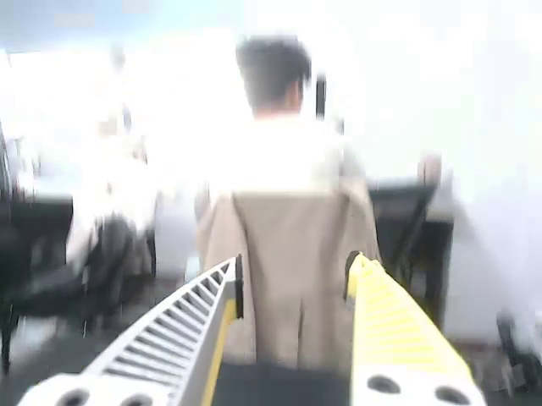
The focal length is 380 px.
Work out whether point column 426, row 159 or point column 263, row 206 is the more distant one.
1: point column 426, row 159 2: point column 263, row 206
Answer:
1
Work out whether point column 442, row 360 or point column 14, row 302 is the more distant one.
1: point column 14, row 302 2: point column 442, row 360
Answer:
1
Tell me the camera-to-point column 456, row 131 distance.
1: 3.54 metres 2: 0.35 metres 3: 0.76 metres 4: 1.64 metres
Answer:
4
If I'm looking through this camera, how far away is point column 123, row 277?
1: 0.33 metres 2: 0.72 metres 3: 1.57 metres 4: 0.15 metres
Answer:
3
